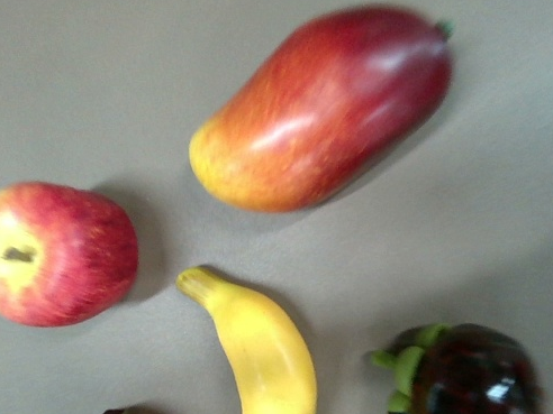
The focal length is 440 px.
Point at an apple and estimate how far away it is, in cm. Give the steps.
Position in the image: (50, 249)
Endpoints: (49, 183), (49, 325)
Apparent size = 325 − 183 = 142 px
True size ≈ 6.5 cm
Distance = focal length × true size / apparent size = 440 × 6.5 / 142 = 20.1 cm
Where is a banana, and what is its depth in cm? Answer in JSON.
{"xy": [262, 341], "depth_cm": 21.2}
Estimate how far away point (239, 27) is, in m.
0.229
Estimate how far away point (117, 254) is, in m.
0.209
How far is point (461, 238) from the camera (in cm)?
22.0
